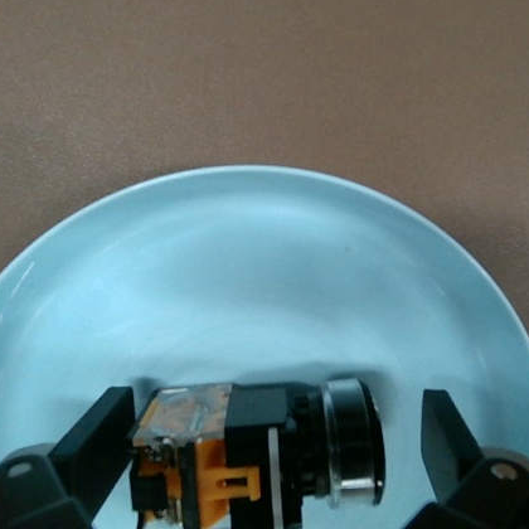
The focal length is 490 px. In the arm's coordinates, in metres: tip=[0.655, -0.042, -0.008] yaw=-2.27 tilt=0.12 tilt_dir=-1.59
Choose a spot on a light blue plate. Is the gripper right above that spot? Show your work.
Light blue plate: at (244, 273)
Spot straight below the gripper: (278, 416)
Gap right in the picture ~ -0.010 m
Gap up in the picture ~ 0.049 m
Picture right, in the arm's axes = (cos(yaw), sin(yaw)) = (cos(-2.27), sin(-2.27)) = (-0.644, -0.765)
Picture up, in the arm's axes = (-sin(yaw), cos(yaw)) = (0.765, -0.644)
Move = gap right * picture right + gap up * picture up = -0.010 * (-0.644, -0.765) + 0.049 * (0.765, -0.644) = (0.044, -0.024) m
Goal = tip + move = (0.655, -0.042) + (0.044, -0.024) = (0.699, -0.066) m
Length of the move = sqrt(0.044**2 + (-0.024)**2) = 0.050 m
Lined up (within 0.02 m)? 0.050 >= 0.02, so no
